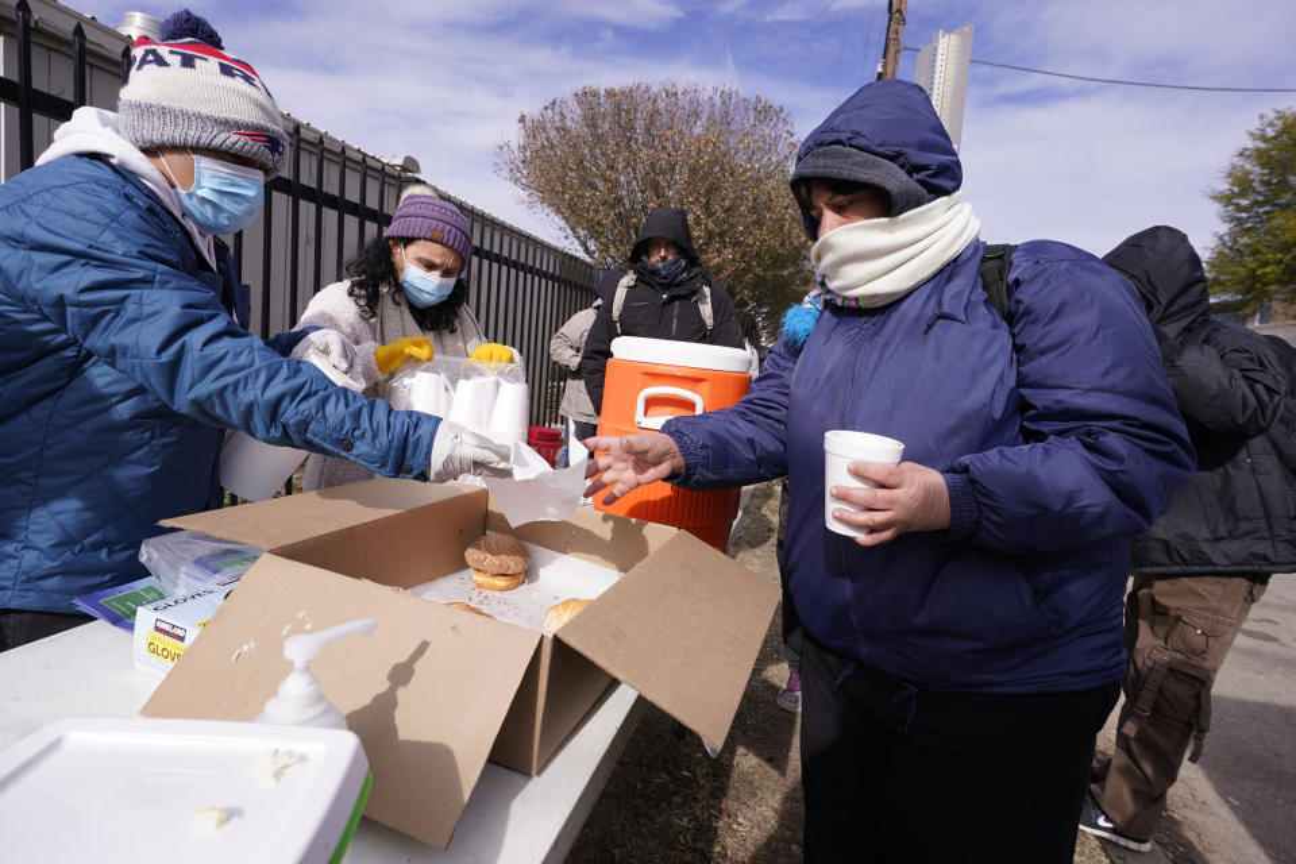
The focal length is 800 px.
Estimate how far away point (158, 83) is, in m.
1.29
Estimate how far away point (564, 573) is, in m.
1.60
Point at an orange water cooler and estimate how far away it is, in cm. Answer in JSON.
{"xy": [662, 398], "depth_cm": 176.5}
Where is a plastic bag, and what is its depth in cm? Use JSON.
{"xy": [467, 394], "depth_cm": 167.2}
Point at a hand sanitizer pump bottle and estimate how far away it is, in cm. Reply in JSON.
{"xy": [305, 685], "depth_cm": 77.3}
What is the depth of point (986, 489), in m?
1.06
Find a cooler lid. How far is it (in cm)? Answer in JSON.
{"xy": [681, 354], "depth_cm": 171.3}
